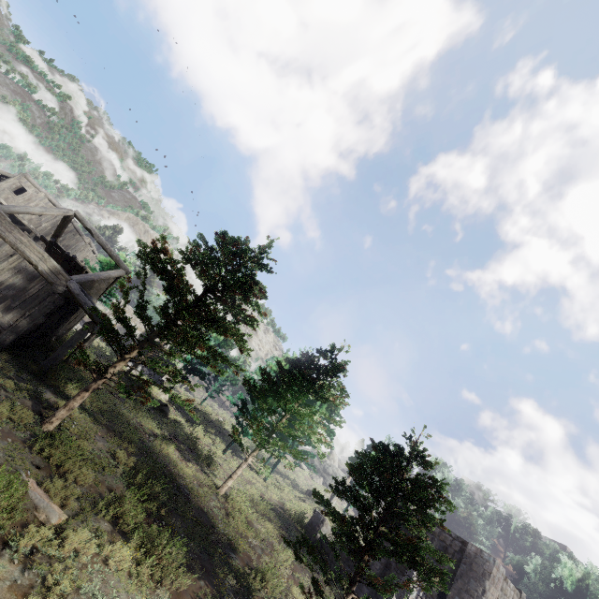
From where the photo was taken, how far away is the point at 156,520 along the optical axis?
33.6 ft

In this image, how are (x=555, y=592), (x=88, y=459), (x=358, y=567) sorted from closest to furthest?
1. (x=358, y=567)
2. (x=88, y=459)
3. (x=555, y=592)

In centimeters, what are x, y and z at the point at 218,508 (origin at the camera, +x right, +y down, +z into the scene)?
(-405, 1047, 1498)

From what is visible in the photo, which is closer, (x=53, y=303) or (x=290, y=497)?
(x=53, y=303)

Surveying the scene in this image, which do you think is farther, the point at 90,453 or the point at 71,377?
the point at 71,377

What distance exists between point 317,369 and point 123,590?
1409cm

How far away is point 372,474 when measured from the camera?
406 inches

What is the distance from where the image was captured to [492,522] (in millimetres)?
72562

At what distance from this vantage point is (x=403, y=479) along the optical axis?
10.4 meters

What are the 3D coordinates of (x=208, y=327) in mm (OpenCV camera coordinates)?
(-3587, 1085, 11773)

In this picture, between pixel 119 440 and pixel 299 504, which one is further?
pixel 299 504

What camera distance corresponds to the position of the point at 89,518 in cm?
778

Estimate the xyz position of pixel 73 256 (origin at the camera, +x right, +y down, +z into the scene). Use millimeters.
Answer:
(-15436, -2908, 20453)

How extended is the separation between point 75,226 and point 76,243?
6.11ft

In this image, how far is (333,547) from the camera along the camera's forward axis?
9.54 m

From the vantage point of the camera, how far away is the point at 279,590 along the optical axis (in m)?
11.6

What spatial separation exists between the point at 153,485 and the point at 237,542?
4.50 metres

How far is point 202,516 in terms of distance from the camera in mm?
13039

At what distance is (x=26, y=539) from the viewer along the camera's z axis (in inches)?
243

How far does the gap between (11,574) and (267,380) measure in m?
13.9

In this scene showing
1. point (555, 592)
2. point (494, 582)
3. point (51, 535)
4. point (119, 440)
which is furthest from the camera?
point (555, 592)

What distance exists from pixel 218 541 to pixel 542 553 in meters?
97.2

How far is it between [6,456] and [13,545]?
8.95ft
